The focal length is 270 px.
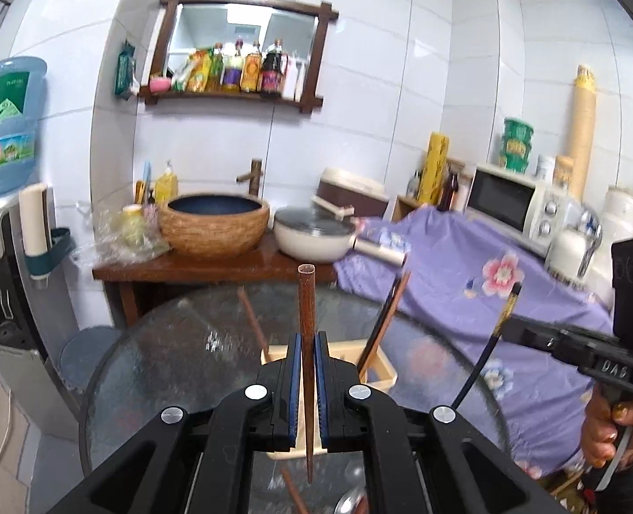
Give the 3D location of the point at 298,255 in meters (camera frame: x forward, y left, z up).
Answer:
(0.878, 0.059, 0.006)

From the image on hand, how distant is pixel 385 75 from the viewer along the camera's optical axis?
3.544 feet

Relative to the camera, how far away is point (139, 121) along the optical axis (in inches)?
33.77

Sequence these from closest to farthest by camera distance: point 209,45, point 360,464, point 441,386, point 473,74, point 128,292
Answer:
point 360,464 → point 441,386 → point 128,292 → point 209,45 → point 473,74

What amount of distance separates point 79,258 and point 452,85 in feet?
5.96

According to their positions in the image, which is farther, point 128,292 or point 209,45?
point 209,45

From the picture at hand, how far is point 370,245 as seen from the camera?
0.88 m

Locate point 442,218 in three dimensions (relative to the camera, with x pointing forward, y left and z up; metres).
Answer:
(1.062, -0.535, 0.168)

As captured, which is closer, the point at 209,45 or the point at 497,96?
the point at 209,45

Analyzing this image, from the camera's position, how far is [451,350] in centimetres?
57.4

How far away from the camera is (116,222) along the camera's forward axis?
68.3 cm

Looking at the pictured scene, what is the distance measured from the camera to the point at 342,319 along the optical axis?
63.9cm

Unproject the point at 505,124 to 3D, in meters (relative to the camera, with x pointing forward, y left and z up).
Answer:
(0.856, -0.813, 0.579)

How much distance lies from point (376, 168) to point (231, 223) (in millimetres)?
829

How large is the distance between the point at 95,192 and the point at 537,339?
996 mm

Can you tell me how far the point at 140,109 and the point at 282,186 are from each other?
734 mm

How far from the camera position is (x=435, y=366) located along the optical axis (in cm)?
51.5

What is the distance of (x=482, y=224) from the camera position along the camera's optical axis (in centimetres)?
94.7

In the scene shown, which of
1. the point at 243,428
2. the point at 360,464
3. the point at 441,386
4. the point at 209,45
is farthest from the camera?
the point at 209,45

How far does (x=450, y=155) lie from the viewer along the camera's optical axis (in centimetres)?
121.6

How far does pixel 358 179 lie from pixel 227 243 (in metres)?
0.58

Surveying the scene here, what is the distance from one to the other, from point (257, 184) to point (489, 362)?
106.1 cm
